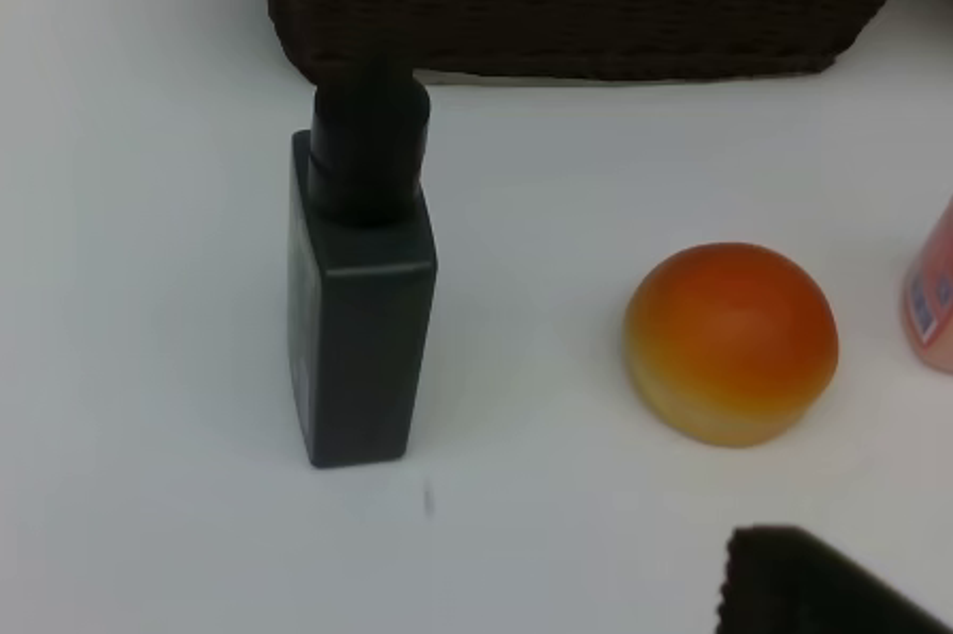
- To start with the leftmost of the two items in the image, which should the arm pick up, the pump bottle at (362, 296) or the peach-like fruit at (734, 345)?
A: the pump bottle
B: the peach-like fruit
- A
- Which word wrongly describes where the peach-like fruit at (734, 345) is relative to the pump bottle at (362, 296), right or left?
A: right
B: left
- B
